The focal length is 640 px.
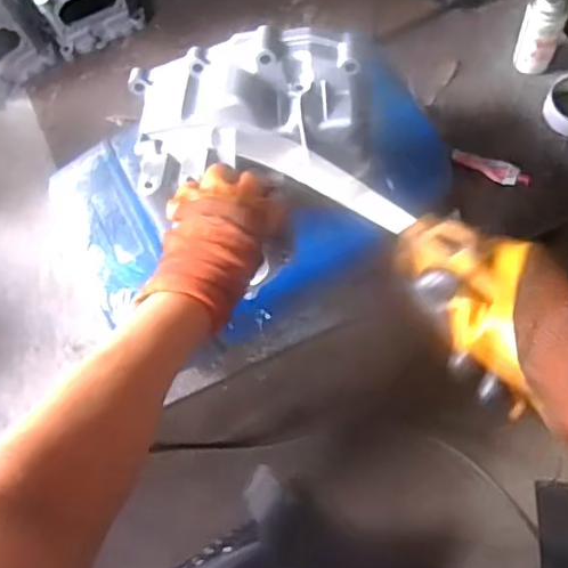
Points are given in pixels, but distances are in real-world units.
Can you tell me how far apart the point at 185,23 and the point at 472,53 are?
1.640 ft

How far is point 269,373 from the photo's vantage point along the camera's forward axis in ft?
4.448

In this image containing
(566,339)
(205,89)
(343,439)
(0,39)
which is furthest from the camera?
(343,439)

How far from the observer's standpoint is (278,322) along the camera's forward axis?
35.81 inches

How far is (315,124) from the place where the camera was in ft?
1.974

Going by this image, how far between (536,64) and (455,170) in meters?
0.223

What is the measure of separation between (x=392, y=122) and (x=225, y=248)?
337 mm

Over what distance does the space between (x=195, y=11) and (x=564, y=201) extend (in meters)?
0.705

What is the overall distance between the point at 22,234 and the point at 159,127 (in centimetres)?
48.3

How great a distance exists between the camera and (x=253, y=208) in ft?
1.673

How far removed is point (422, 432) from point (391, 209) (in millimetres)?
869

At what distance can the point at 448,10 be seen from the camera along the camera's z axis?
3.466 ft

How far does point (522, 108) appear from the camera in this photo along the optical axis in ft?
3.269

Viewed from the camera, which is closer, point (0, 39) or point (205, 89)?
point (205, 89)

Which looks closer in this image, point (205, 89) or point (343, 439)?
point (205, 89)

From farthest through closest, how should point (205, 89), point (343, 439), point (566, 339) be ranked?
point (343, 439), point (205, 89), point (566, 339)

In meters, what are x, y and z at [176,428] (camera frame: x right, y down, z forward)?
(-0.209, 0.283, 1.314)

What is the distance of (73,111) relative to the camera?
1073 mm

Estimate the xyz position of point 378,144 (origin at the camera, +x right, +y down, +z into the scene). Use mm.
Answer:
(113, -165, 743)

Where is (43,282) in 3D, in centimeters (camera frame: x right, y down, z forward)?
(-34.8, -0.6, 96.8)

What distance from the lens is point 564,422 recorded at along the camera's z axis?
29.9cm

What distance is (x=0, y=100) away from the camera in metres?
1.105
